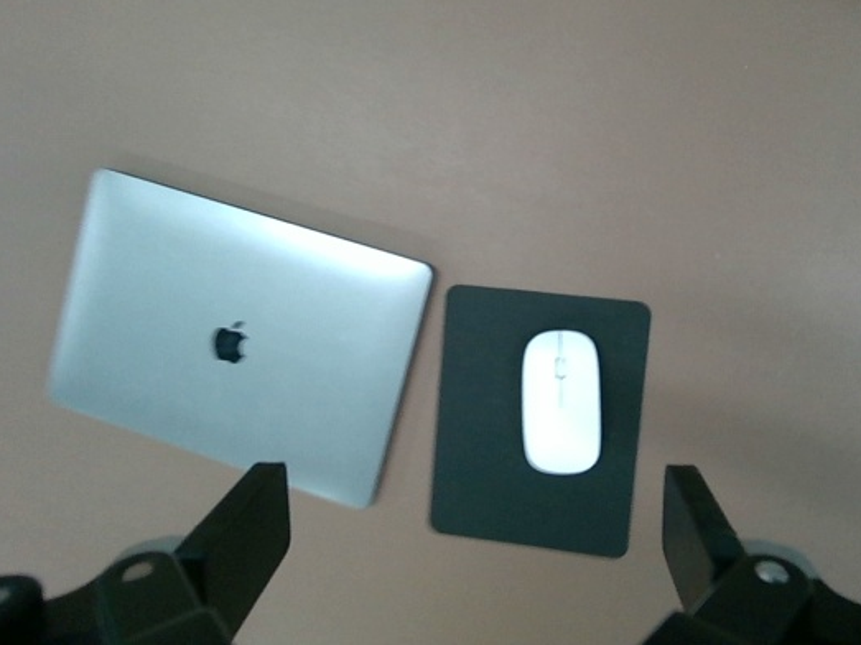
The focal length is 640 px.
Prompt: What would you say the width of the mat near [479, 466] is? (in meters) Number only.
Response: 0.162

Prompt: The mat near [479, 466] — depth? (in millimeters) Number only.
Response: 520

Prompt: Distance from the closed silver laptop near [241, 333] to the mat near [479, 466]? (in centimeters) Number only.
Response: 22.7

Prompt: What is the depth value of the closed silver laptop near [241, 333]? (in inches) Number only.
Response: 20.8

